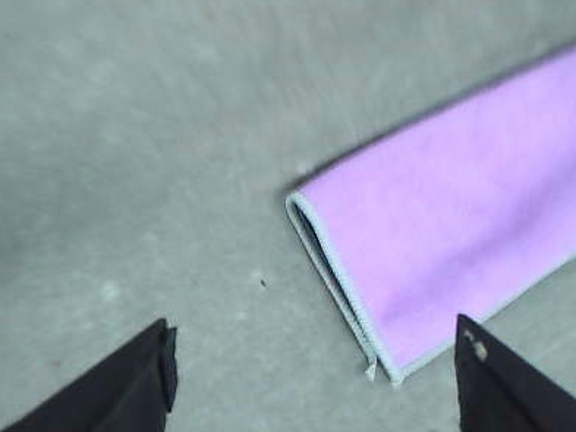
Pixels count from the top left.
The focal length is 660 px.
camera-to-pixel (90, 68) distance: 0.381 m.
pixel (43, 296) range from camera: 0.355 m.
true distance pixel (160, 303) to pixel (90, 68): 0.140 m.
lens-to-pixel (81, 252) distance: 0.362 m.
